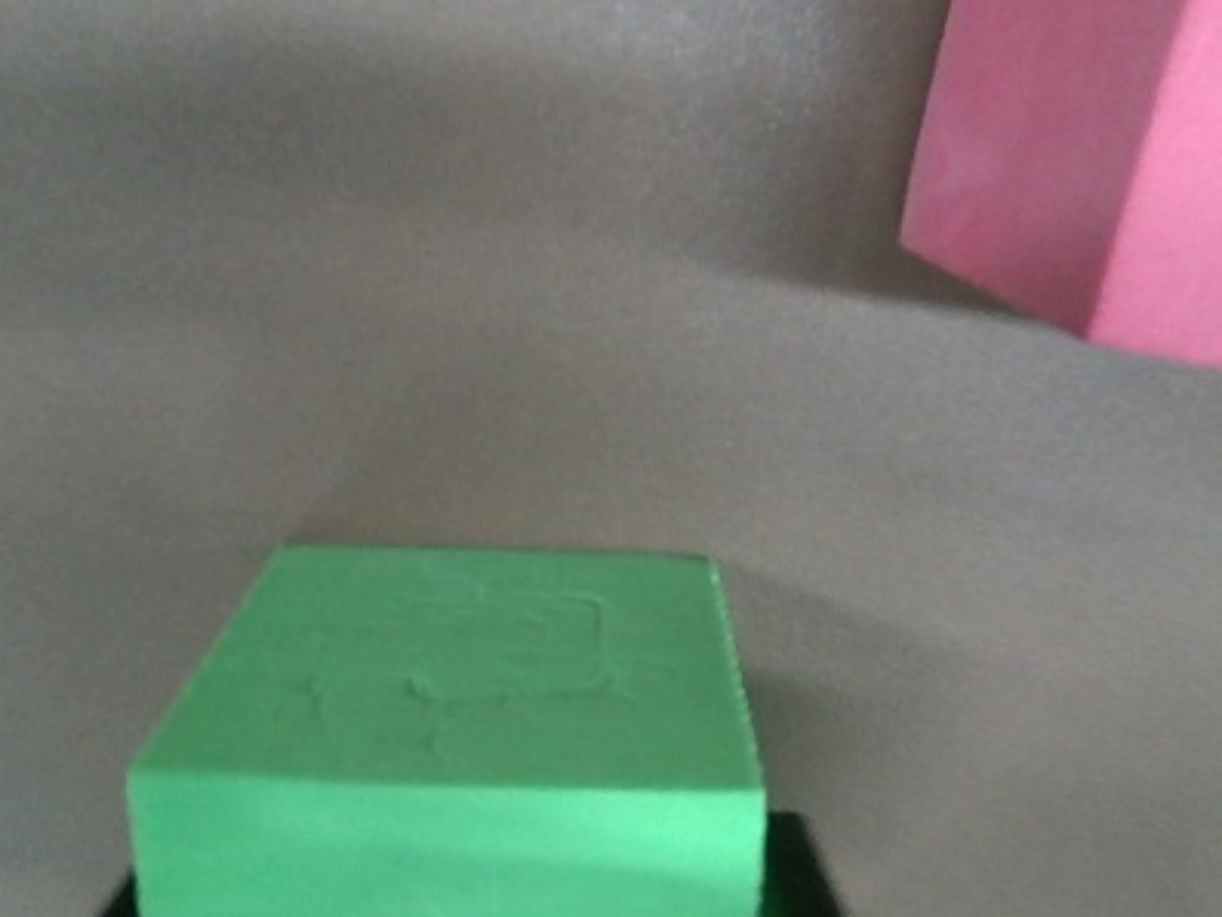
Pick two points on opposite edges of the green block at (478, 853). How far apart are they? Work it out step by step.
Physical size: about 6.0 cm
Endpoints: (136, 853), (761, 853)
Size in pixels = 761 - 136 = 625 px
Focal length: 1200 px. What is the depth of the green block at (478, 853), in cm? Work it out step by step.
Depth = focal length * physical size / size in pixels = 1200 * 6.0 / 625 = 11.5 cm
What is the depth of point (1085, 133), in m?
0.11
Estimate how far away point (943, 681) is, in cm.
17.1
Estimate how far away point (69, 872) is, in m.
0.18
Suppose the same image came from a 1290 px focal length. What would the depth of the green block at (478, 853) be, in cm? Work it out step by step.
Depth = focal length * physical size / size in pixels = 1290 * 6.0 / 625 = 12.4 cm
